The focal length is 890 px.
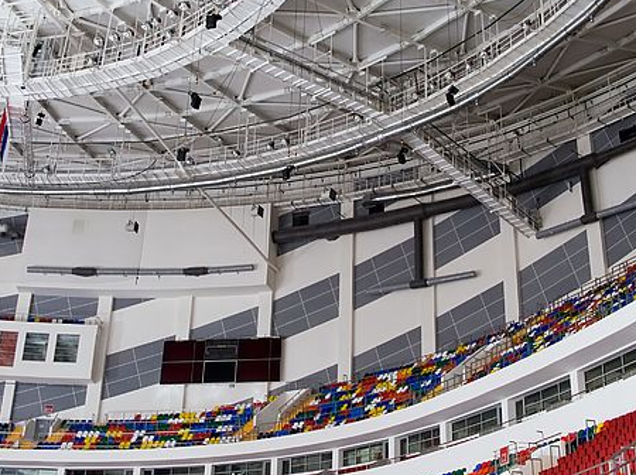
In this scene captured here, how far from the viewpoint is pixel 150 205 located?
40.0 m

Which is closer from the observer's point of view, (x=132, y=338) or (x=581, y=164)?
(x=581, y=164)

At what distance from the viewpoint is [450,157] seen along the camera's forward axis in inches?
1139

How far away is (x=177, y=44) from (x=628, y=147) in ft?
48.6

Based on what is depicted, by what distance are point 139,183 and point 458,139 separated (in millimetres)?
11958

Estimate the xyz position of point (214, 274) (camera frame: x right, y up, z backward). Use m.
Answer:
(-4.35, -1.57, -37.86)

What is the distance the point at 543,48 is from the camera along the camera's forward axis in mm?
22893

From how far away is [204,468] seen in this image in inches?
1371

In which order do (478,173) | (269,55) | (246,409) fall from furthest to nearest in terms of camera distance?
1. (246,409)
2. (478,173)
3. (269,55)

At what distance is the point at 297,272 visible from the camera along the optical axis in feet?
123

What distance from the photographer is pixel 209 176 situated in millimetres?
32285

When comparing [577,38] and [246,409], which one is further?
[246,409]

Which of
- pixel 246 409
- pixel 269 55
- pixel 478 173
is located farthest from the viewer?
pixel 246 409

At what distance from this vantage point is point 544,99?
104ft

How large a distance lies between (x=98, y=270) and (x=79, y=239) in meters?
1.74

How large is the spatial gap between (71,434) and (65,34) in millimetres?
16937

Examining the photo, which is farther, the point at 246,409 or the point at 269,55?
the point at 246,409

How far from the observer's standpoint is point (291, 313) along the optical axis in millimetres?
37082

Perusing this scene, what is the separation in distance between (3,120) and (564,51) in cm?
1749

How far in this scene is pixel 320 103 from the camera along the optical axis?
31133 millimetres

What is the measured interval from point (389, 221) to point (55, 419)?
1596 centimetres

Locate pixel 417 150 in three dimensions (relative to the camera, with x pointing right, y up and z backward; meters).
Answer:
(3.18, 2.77, -28.21)

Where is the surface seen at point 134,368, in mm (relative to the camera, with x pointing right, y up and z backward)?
(-7658, -5483, -38048)
